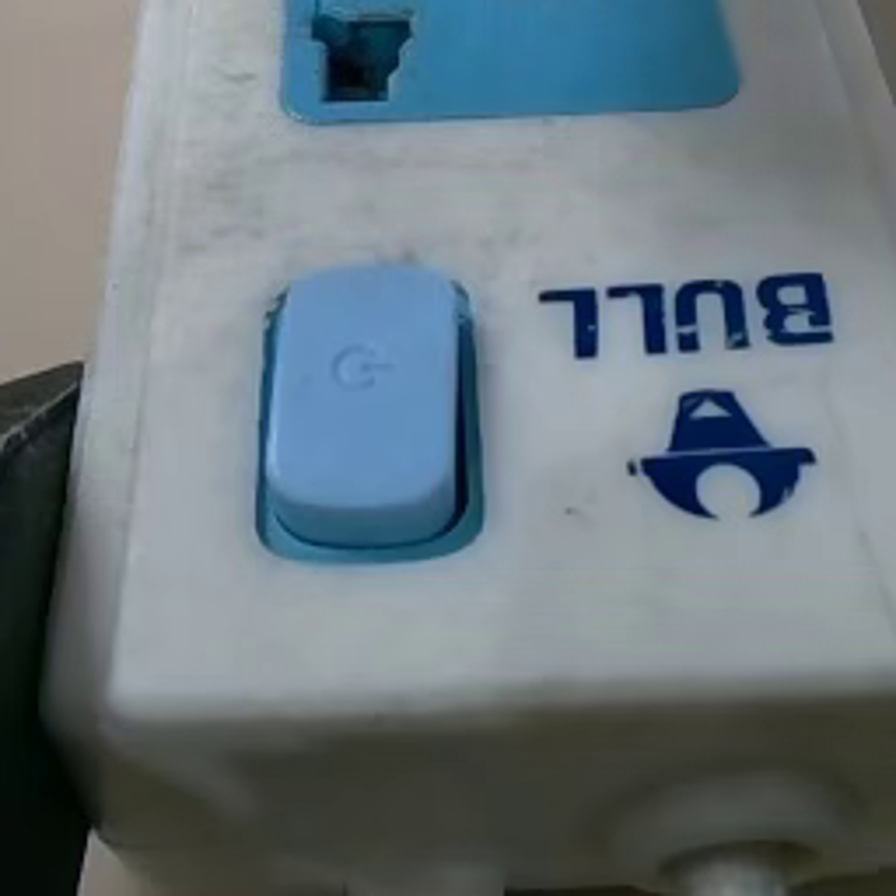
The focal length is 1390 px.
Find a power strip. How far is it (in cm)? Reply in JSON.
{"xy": [558, 523], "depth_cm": 7.5}
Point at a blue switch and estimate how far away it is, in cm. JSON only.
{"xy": [365, 383], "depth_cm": 7.8}
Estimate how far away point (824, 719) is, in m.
0.07
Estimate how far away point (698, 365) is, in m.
0.08
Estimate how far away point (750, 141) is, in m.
0.09
